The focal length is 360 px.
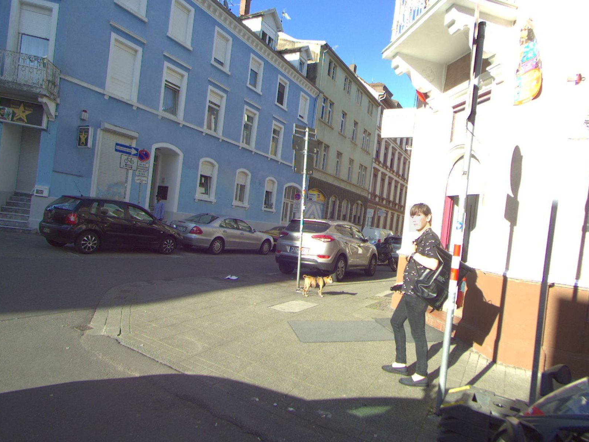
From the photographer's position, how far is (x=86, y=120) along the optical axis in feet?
43.8

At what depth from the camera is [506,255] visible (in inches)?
173

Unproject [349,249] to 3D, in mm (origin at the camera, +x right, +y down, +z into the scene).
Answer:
(1546, 775, 10146)

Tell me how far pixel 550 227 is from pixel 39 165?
1437 centimetres

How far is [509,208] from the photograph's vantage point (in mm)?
4428

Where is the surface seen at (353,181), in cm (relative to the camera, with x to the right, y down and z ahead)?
(555, -355, 3406)

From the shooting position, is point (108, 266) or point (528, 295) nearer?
point (528, 295)

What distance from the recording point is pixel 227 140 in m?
19.5

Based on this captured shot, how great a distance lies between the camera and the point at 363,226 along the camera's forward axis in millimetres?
37461

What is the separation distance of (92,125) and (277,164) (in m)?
11.6

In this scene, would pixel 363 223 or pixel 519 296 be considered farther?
pixel 363 223

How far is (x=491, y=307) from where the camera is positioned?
14.7 feet

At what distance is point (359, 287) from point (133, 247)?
21.4 ft

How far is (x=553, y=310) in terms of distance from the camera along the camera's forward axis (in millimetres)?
4057

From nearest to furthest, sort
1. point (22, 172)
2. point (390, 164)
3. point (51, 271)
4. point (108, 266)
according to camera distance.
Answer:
point (51, 271), point (108, 266), point (22, 172), point (390, 164)

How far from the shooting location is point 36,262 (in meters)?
7.93

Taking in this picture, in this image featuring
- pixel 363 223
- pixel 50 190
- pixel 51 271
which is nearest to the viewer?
pixel 51 271

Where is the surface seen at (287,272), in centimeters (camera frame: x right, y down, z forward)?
(-18, 143, 1041)

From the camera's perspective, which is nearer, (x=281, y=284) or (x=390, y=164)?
(x=281, y=284)

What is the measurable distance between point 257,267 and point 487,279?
7762 millimetres

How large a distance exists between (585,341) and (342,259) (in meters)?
6.24

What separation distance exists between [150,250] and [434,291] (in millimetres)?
10879

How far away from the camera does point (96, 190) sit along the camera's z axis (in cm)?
1400
